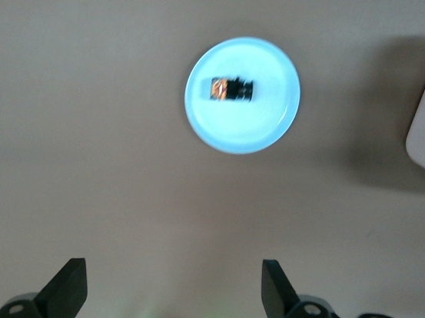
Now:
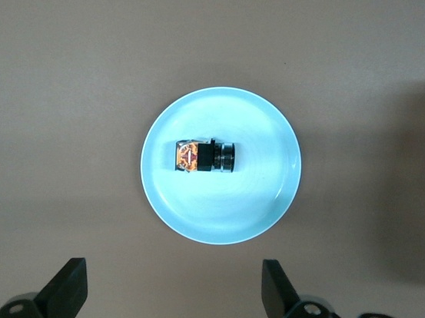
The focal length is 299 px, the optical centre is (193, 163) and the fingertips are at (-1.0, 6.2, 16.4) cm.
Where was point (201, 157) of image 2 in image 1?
[229, 90]
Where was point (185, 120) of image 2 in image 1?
[218, 62]
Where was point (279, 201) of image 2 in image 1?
[282, 124]
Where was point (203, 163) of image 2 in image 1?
[230, 94]
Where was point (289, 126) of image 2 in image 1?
[293, 69]
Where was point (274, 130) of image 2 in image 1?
[282, 72]
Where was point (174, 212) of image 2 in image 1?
[207, 130]
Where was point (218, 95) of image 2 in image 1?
[243, 44]
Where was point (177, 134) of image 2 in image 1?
[211, 73]
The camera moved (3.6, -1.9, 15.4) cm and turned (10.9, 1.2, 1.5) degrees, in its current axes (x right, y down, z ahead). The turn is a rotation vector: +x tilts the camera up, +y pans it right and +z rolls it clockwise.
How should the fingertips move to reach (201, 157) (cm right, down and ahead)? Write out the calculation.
In image 1: (229, 90)
Lens distortion: small
Corrected for the turn = (229, 90) rotated by (-10.9, -1.2, -1.5) degrees = (221, 148)
Parallax in x = 221 - 201 = 20 px
Pixels from centre = 221 - 193 = 28 px
Depth = (focal length · move right - pixels from centre · move ahead) / parallax = (299 · 3.6 - 28 · 15.4) / 20 = (1076.4 - 431.2) / 20 = 645.2 / 20 = 32.3 cm
Right of the camera = (x - centre x) · depth / focal length = (201 - 193) · 32.3 / 299 = 0.9 cm
Down from the camera = (y - centre y) · depth / focal length = (157 - 163) · 32.3 / 299 = -0.6 cm
From the fingertips = (right, down, depth) - fingertips = (0.9, -0.6, 32.3) - (-1.0, 6.2, 16.4) = (1.9, -6.8, 15.9) cm
If I closed now, would that point be between the fingertips? no
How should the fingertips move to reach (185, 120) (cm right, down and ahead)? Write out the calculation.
In image 1: (218, 62)
Lens distortion: small
Corrected for the turn = (218, 62) rotated by (-10.9, -1.2, -1.5) degrees = (209, 122)
Parallax in x = 209 - 185 = 24 px
Pixels from centre = 209 - 193 = 16 px
Depth = (focal length · move right - pixels from centre · move ahead) / parallax = (299 · 3.6 - 16 · 15.4) / 24 = (1076.4 - 246.4) / 24 = 830 / 24 = 34.6 cm
Right of the camera = (x - centre x) · depth / focal length = (185 - 193) · 34.6 / 299 = -0.9 cm
Down from the camera = (y - centre y) · depth / focal length = (120 - 163) · 34.6 / 299 = -5.0 cm
From the fingertips = (right, down, depth) - fingertips = (-0.9, -5.0, 34.6) - (-1.0, 6.2, 16.4) = (0.1, -11.2, 18.2) cm
If I closed now, would that point be between the fingertips? no
